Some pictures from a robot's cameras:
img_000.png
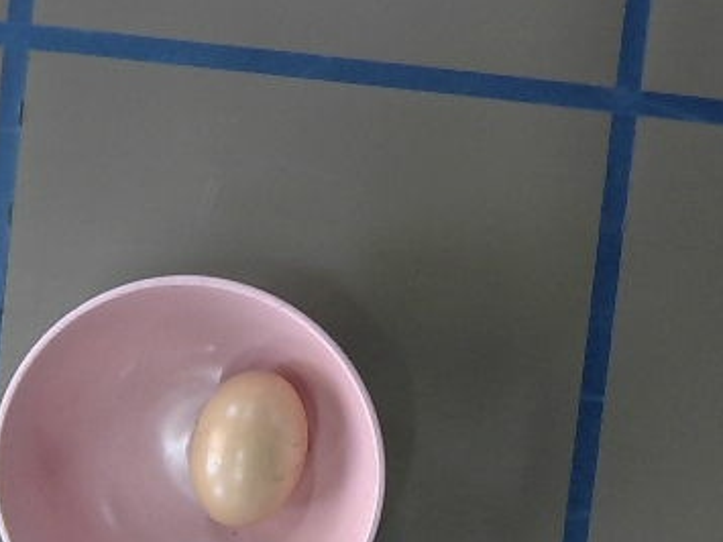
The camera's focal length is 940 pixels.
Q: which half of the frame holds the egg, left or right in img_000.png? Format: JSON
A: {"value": "left"}
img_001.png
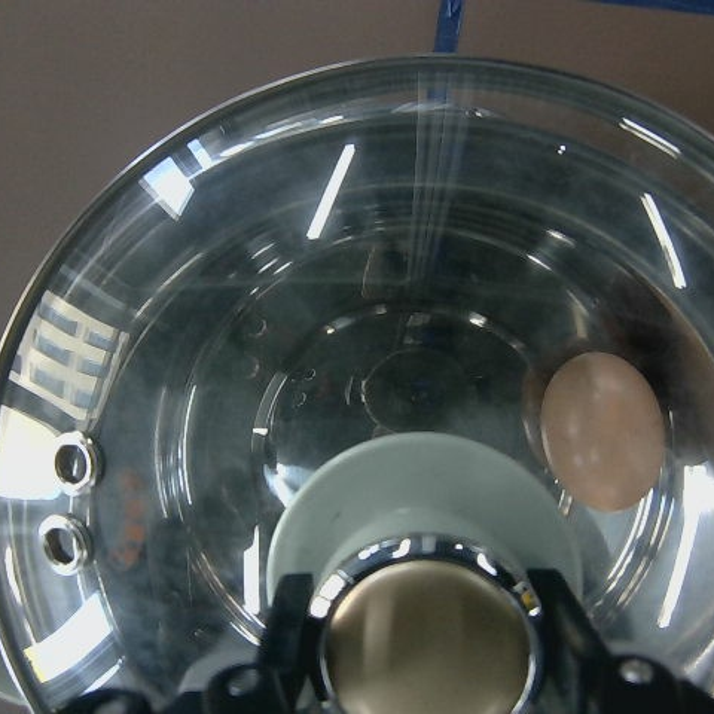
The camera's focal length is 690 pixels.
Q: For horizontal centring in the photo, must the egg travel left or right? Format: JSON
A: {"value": "left"}
